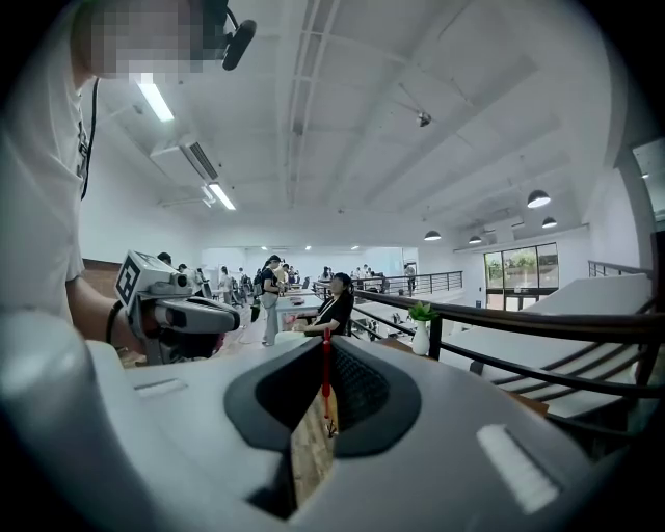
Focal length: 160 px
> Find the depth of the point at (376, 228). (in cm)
574.1 centimeters
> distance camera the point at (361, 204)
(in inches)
214.0 inches
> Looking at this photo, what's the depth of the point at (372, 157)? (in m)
3.181 meters
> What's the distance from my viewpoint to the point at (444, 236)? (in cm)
625.4 centimeters
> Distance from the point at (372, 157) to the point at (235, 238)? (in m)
4.843 meters
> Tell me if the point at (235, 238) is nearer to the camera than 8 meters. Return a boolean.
true
